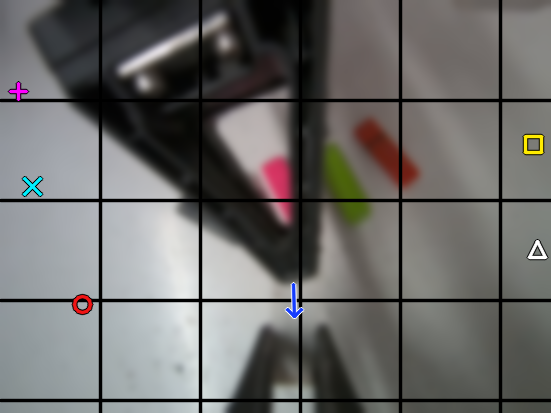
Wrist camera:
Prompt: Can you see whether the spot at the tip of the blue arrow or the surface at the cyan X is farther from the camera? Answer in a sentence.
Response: The surface at the cyan X, it's more distant.

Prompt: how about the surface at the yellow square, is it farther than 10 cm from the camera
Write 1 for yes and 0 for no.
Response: 1

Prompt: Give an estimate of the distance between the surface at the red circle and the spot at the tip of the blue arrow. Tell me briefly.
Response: roughly 16.0 cm

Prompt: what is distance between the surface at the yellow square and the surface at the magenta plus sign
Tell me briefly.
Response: Roughly 42.8 cm.

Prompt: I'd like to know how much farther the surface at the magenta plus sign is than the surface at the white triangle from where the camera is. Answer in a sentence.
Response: My estimate is 7.1 cm.

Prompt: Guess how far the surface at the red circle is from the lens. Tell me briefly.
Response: Close to 16.9 cm.

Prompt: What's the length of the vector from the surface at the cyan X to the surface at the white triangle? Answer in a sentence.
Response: I get 37.5 cm.

